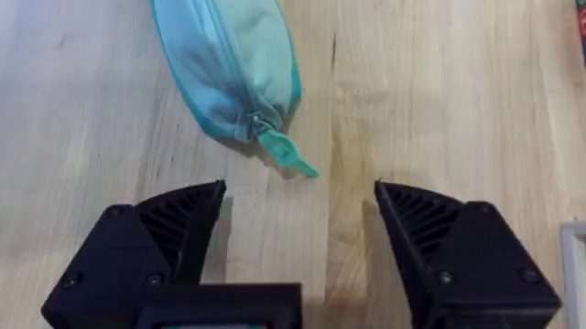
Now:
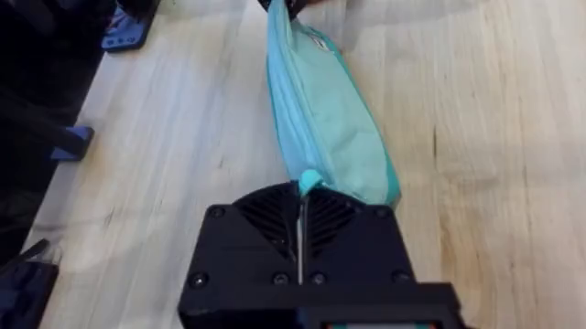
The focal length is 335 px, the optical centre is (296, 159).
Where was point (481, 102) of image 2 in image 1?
[380, 15]
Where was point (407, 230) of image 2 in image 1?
[299, 138]
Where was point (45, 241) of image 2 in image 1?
out of view
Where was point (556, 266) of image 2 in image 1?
[426, 174]
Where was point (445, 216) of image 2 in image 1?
[337, 125]
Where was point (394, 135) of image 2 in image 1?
[292, 35]
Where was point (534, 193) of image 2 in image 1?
[416, 109]
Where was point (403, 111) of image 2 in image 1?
[304, 10]
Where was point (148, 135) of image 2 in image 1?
out of view
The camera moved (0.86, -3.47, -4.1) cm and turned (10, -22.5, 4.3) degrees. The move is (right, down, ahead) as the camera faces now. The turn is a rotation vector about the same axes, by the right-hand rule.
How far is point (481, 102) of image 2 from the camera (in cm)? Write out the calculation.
Match in image 1: (380, 15)
Lens distortion: small
Without the rotation = (380, 15) rotated by (-10, 22.5, -4.3) degrees = (521, 49)
Parallax in y = 49 - 102 = -53 px
Pixels from centre = 49 - 159 = -110 px
Depth = (focal length × move down - pixels from centre × move ahead) / parallax = (335 × (-3.47) - (-110) × (-4.1)) / (-53) = (-1162.45 - 451) / (-53) = -1613.45 / (-53) = 30.4 cm
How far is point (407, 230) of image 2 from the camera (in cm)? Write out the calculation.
Match in image 1: (299, 138)
Lens distortion: small
Without the rotation = (299, 138) rotated by (-10, 22.5, -4.3) degrees = (439, 193)
Parallax in y = 193 - 230 = -37 px
Pixels from centre = 193 - 159 = 34 px
Depth = (focal length × move down - pixels from centre × move ahead) / parallax = (335 × (-3.47) - 34 × (-4.1)) / (-37) = (-1162.45 - (-139.4)) / (-37) = -1023.05 / (-37) = 27.6 cm
